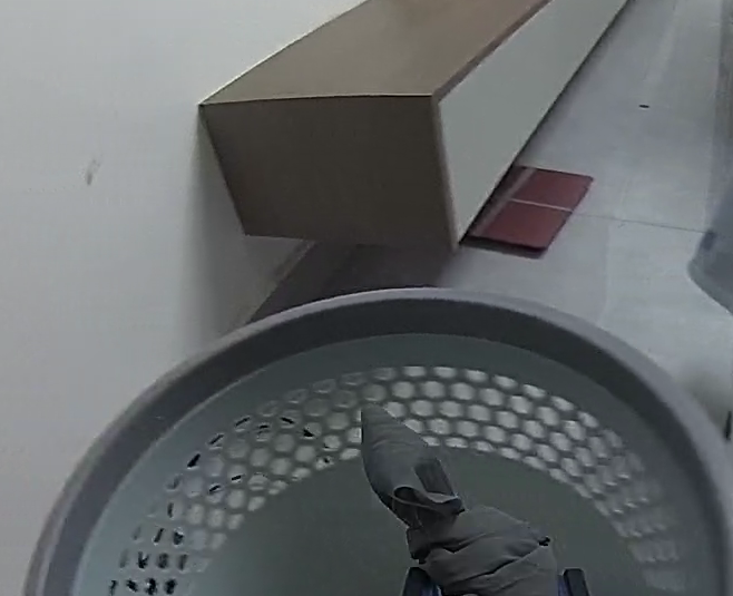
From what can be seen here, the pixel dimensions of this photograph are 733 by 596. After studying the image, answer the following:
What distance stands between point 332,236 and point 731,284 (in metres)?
0.488

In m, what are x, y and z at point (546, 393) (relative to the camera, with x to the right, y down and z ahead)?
(0.078, 0.041, 0.287)

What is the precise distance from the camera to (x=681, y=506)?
0.216 metres

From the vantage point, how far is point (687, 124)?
1.395 metres

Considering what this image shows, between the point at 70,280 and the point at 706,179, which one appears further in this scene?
the point at 706,179

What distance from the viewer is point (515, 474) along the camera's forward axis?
0.325 meters

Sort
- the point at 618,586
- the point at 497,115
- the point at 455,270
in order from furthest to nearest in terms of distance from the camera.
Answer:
1. the point at 455,270
2. the point at 497,115
3. the point at 618,586

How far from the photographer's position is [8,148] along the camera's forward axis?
608 millimetres

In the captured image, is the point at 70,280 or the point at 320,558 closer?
the point at 320,558

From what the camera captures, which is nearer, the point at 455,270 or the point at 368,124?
the point at 368,124

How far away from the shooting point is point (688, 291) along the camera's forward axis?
95.2 centimetres

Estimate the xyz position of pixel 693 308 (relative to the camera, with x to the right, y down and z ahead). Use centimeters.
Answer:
(47.4, 0.4, 92.2)

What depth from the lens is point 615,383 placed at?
247mm

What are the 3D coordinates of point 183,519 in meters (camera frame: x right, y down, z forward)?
(-0.090, 0.100, 0.304)

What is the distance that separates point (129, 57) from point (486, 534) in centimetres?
75.7

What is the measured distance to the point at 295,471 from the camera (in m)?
0.343

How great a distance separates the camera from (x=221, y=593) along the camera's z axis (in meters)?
0.322

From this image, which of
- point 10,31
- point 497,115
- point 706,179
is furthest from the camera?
point 706,179

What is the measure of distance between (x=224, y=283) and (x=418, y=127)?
0.355 metres

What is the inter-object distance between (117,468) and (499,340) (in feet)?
0.571

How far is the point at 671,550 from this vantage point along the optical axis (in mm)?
229

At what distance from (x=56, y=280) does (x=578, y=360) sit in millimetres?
595

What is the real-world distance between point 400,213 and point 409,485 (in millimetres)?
714
